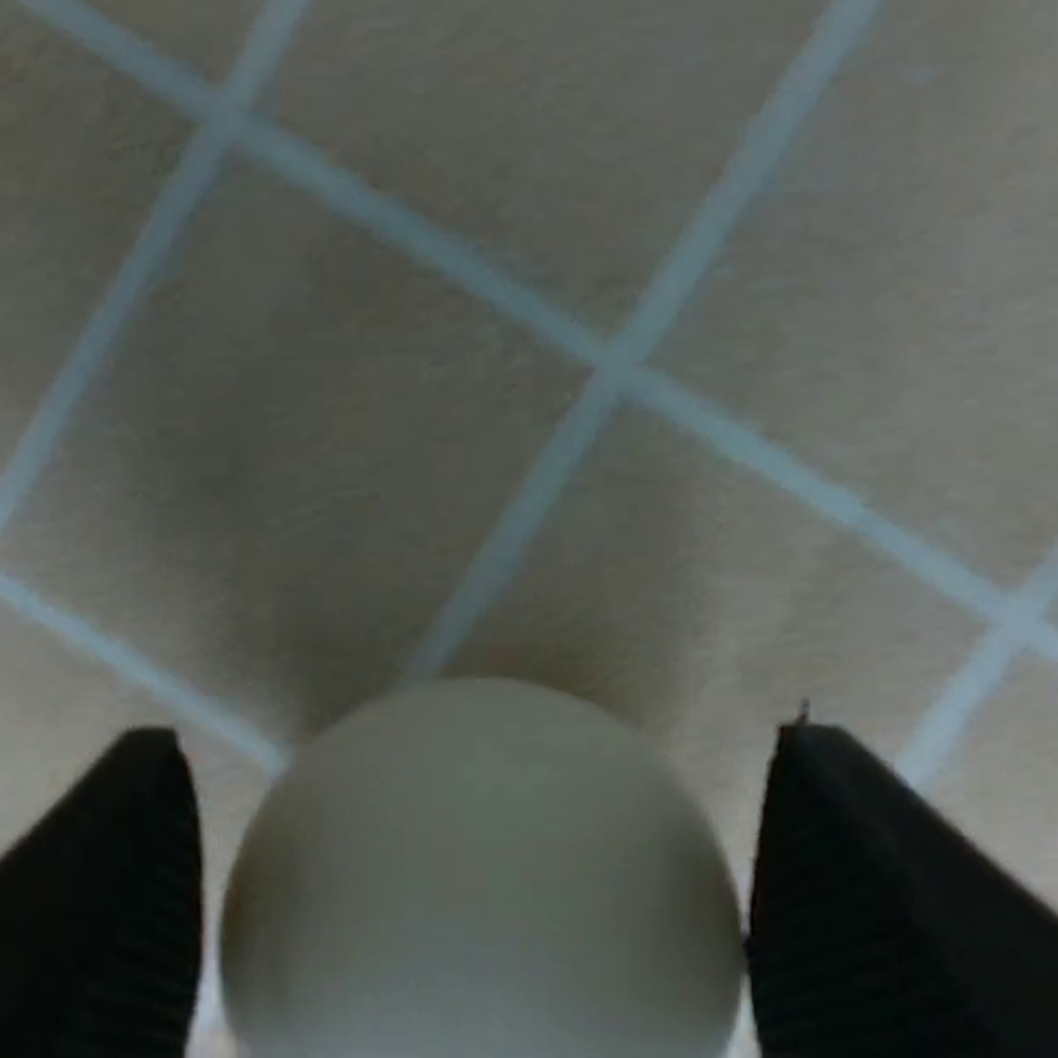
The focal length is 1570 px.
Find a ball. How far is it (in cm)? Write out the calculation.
Pixel: (477, 890)
Edges: (234, 868), (726, 868)
Size in pixels = 726 − 234 = 492 px
Actual size ≈ 3.6 cm
Depth = focal length × actual size / size in pixels = 1570 × 3.6 / 492 = 11.5 cm
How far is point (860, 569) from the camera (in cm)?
13.5
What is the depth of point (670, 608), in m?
0.137
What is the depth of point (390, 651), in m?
0.139
